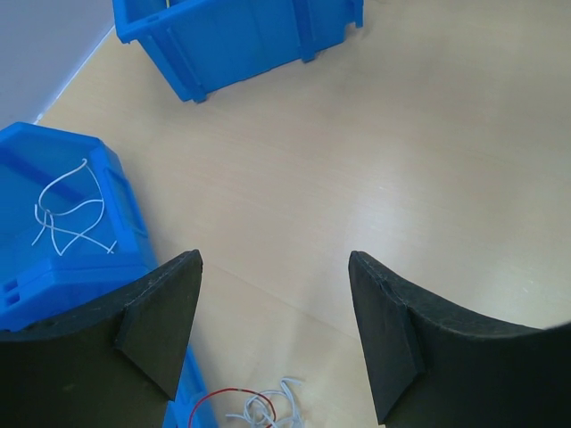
Input: How distant is the larger blue two-part bin at 207,45 from the gripper fingertips?
Output: about 292mm
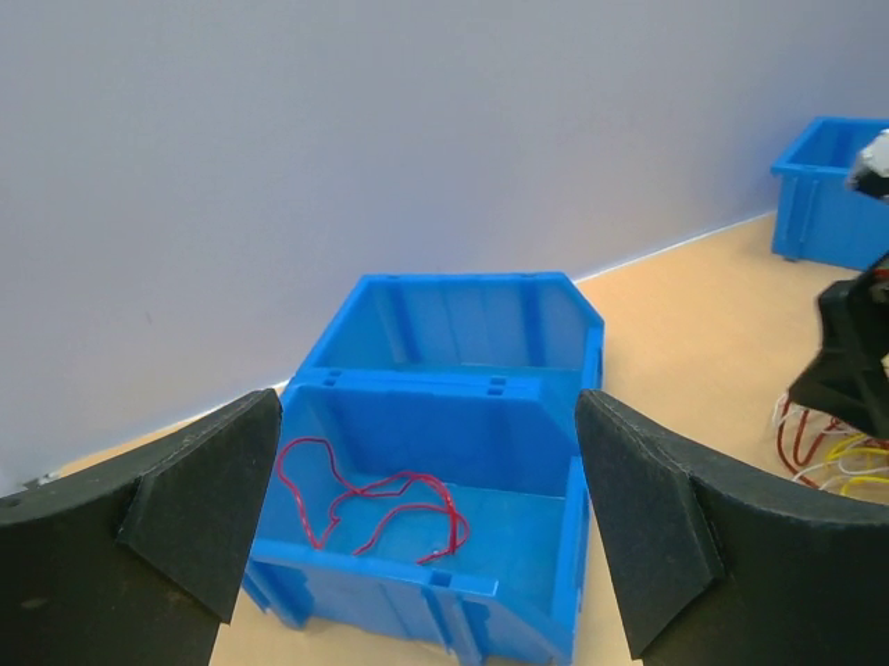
Input: How distant is the larger blue two-part bin at 470,410 from the gripper fingertips?
Output: about 250mm
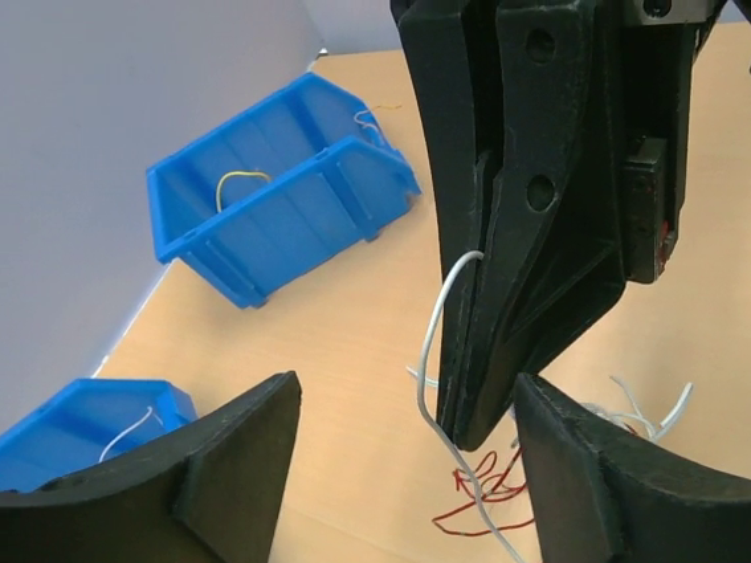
Input: How distant is the larger blue two-part bin at 68,431 from the gripper fingertips?
Output: about 388mm
